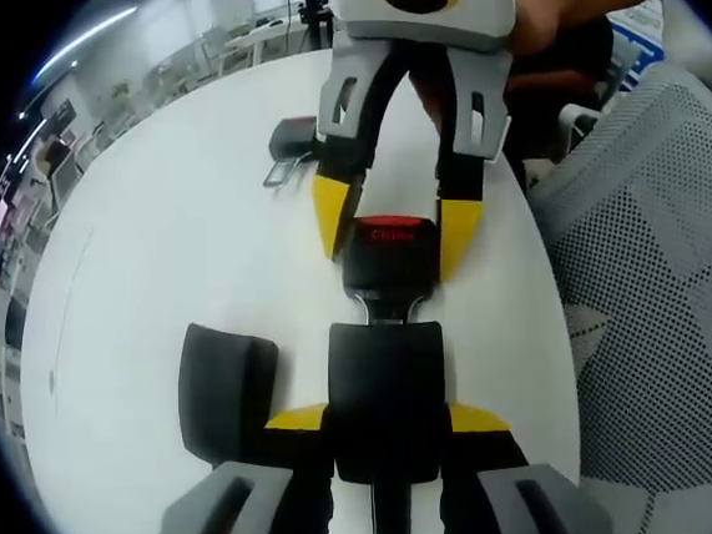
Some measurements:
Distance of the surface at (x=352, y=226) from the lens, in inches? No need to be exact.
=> About 6 in
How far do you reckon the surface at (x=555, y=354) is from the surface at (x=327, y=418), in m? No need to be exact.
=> About 0.14 m
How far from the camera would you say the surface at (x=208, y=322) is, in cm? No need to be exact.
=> About 16 cm
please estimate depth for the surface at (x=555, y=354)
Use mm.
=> About 122 mm
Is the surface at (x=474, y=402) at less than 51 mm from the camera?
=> No
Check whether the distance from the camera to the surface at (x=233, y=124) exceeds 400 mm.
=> No
